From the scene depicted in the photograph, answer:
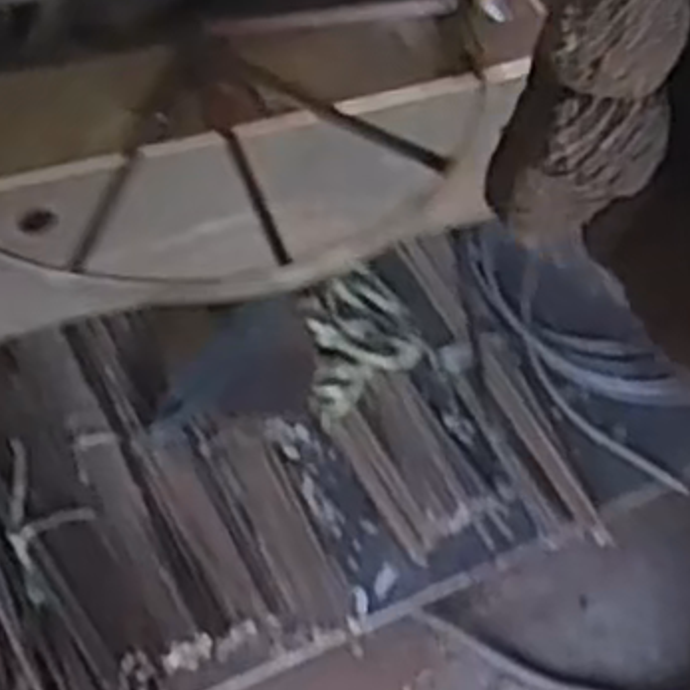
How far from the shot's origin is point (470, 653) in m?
1.405

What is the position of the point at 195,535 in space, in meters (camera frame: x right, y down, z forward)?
(-0.106, 0.133, 1.001)

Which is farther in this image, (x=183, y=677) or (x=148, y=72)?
(x=183, y=677)

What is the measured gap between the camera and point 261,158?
63.1 cm

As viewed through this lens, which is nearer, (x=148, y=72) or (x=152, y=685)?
(x=148, y=72)

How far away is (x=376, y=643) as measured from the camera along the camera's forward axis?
1.423 m

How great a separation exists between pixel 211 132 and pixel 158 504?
0.546 meters

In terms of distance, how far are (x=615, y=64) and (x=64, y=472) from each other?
820 mm

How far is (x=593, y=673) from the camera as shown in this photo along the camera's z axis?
137.6 cm

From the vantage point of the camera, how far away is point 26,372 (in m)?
1.058

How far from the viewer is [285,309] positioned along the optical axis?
109.9 cm

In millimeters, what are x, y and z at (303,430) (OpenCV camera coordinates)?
(-32, 64, 1075)

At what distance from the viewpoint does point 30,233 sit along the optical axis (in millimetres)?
599

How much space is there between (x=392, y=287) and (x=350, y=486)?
16.6 centimetres

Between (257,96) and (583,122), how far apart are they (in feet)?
0.896

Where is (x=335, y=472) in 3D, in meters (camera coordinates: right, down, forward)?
(-0.007, 0.095, 1.068)

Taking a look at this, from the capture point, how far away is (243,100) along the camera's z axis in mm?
510

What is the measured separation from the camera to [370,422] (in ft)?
3.469

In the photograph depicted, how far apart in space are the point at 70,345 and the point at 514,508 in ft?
1.173

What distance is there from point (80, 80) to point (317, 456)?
59.1 cm

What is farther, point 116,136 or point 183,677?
point 183,677
